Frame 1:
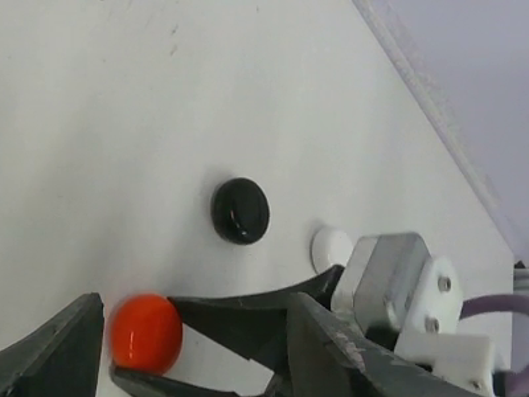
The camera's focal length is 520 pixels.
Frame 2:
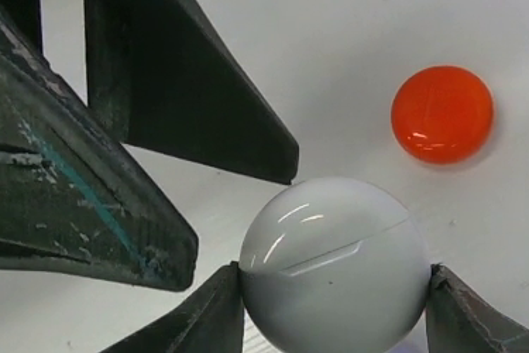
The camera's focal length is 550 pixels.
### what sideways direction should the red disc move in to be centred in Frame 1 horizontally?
right

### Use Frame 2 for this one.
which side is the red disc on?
right

